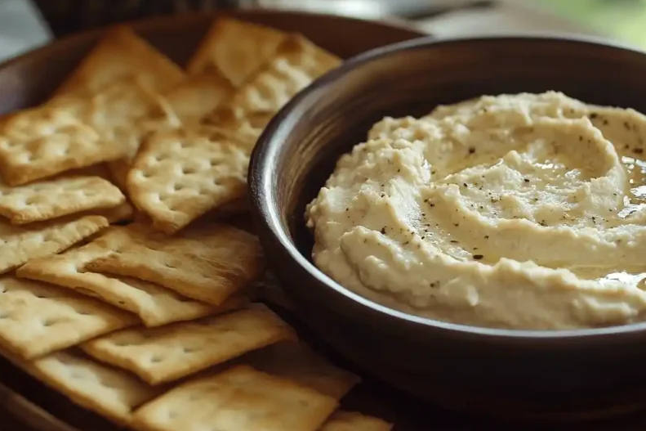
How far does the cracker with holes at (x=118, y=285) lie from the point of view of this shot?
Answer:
14.6 inches.
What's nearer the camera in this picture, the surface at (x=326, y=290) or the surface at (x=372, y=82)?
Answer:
The surface at (x=326, y=290).
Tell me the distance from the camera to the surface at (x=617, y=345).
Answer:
12.7 inches.
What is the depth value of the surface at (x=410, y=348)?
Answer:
13.0 inches.
